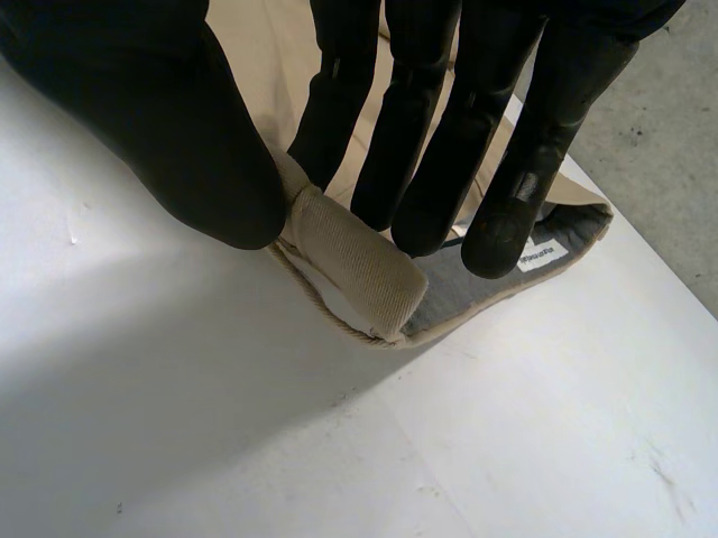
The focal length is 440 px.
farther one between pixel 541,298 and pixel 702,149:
pixel 702,149
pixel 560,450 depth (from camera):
235 millimetres
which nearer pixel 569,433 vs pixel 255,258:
pixel 255,258
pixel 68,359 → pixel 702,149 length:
655 millimetres
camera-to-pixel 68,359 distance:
134 millimetres
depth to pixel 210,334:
164 millimetres
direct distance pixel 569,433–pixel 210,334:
205 millimetres
